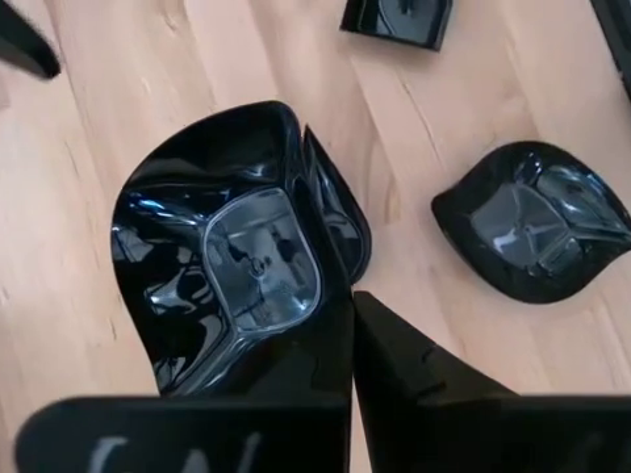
**Tell me the distance from the viewpoint to the point at (462, 55). No need to be exact.**
Looks like 27 cm.

**How far away does the point at (335, 185) sit from the point where this was shot? No need to be exact.**
Somewhere near 25 cm.

**how far away is the point at (164, 117) from the camera in this shot
No need to be exact.**
That's 28 cm.

**Give the depth of the point at (439, 133) relative to the camera. No need to be exact.**
The camera is 27 cm from the point at (439, 133).

**Using depth, how far is the point at (229, 46) from the point at (475, 66)? No need to be exact.**
Best guess: 16 cm.

**In this picture, how far from the camera is the point at (12, 79)? No need to be exact.**
29 cm from the camera.

**Depth to the point at (229, 46), please. No need to be exact.**
It's 28 cm away.

